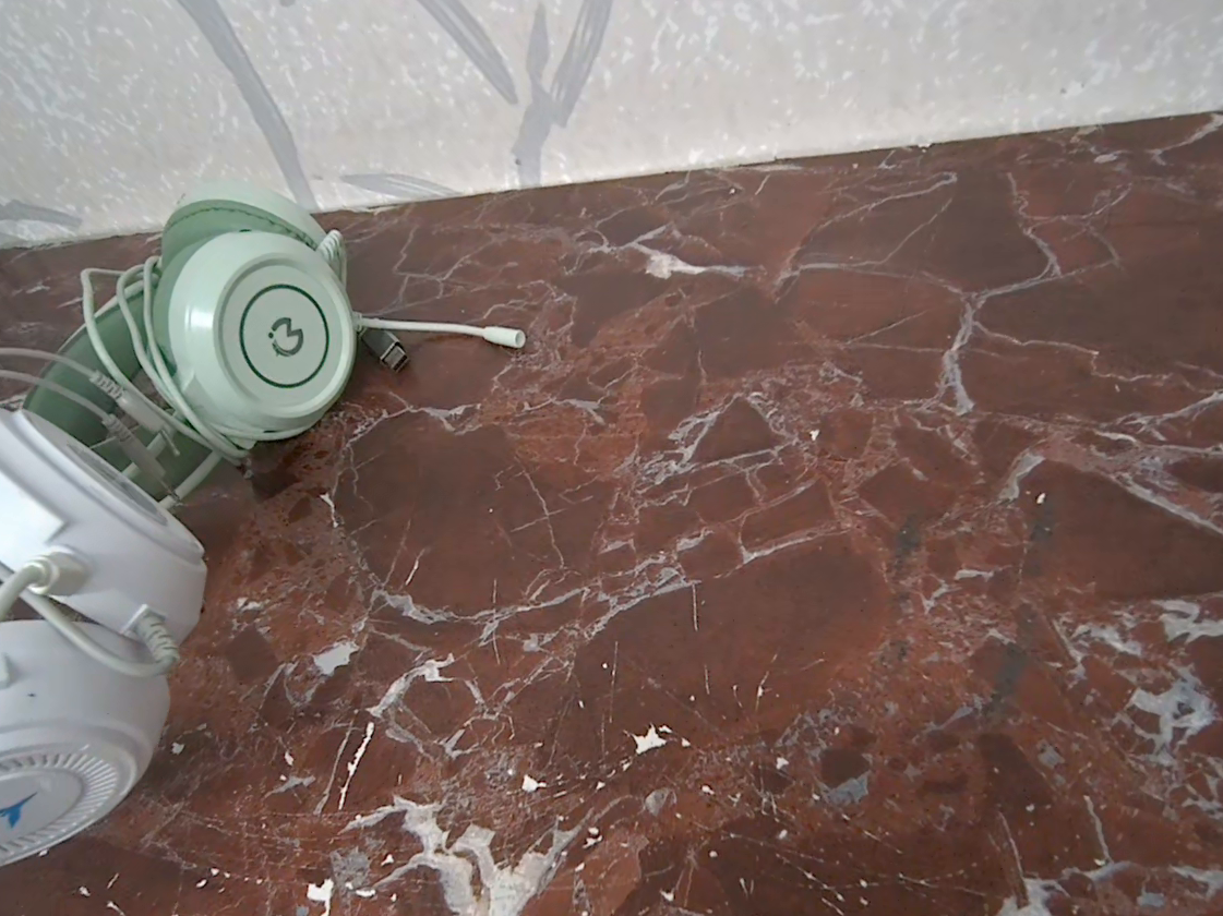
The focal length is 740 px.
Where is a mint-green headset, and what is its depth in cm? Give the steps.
Position in the image: (239, 327)
Endpoints: (207, 474), (340, 242)
Size in pixels = sqrt((340 - 207)^2 + (474 - 242)^2) = 267 px
Actual size: about 14.5 cm
Distance = focal length * actual size / size in pixels = 740 * 14.5 / 267 = 40.2 cm
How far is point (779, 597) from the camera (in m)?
0.32
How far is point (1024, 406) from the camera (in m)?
0.35
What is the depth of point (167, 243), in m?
0.42
